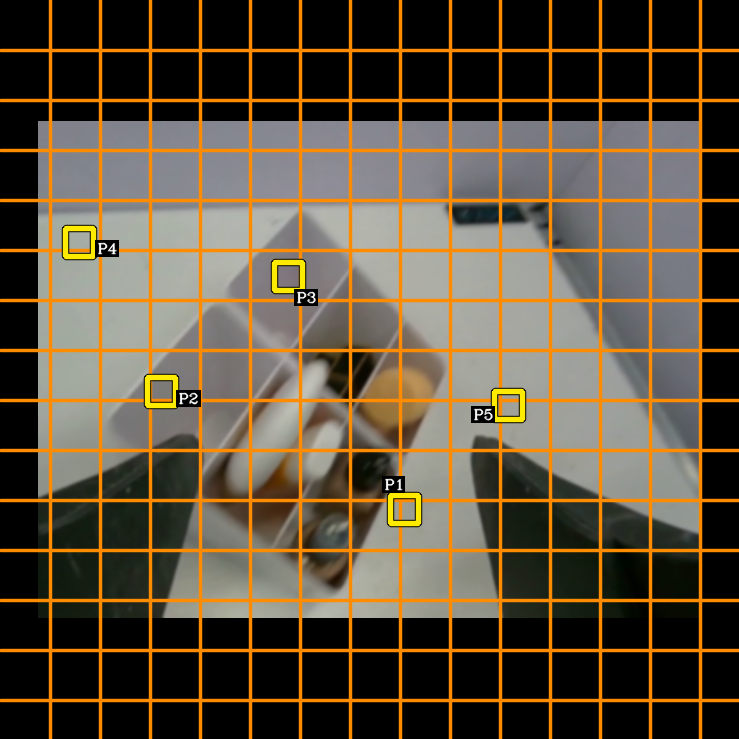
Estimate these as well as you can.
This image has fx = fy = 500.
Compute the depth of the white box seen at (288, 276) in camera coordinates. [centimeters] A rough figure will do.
I'd say 34 cm.

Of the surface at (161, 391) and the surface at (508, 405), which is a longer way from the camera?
The surface at (508, 405) is the more distant one.

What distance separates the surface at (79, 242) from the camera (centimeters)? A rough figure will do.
Around 43 cm.

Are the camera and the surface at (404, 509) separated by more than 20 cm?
Yes

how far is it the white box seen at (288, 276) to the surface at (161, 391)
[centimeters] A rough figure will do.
About 13 cm, straight-line.

